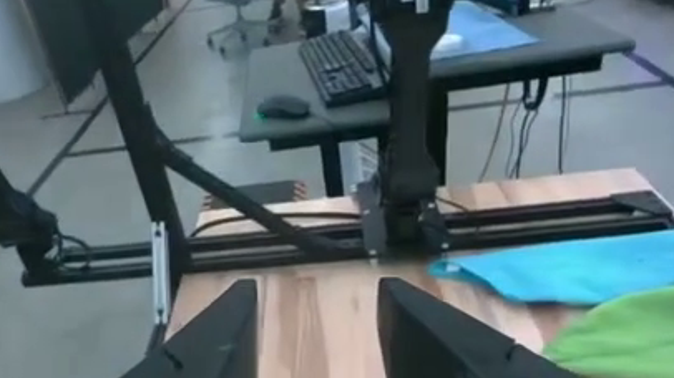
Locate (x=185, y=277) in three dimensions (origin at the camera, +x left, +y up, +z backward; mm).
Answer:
(250, -145, -856)

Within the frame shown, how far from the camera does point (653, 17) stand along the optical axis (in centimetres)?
440.2

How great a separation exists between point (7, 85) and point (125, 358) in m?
3.610

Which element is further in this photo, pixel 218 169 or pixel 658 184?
pixel 218 169

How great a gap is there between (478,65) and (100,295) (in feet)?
6.072

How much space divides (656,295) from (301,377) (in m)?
0.449

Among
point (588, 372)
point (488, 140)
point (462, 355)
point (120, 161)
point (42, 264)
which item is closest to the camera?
point (462, 355)

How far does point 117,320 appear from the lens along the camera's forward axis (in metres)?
2.080

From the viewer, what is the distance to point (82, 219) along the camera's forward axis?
275.6 centimetres

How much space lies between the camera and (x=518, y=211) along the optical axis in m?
0.900

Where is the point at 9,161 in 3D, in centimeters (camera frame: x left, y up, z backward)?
(229.3, 19.6, -350.9)

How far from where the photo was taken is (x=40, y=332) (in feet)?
6.751

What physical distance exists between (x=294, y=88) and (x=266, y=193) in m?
1.349

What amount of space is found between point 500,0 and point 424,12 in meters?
0.454

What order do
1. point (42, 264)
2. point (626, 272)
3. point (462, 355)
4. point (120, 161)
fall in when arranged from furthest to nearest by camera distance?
point (120, 161) > point (42, 264) > point (626, 272) > point (462, 355)

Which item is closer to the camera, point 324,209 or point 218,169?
point 324,209

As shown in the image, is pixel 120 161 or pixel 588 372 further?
pixel 120 161

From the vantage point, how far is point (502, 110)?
3078mm

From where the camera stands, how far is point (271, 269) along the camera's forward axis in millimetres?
859

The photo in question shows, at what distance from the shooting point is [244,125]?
1.177 meters

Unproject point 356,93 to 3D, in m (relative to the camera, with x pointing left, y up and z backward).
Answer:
(-0.037, 0.208, -1.208)

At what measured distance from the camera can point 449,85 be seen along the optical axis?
1127mm

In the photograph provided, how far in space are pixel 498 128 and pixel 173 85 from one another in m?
2.758
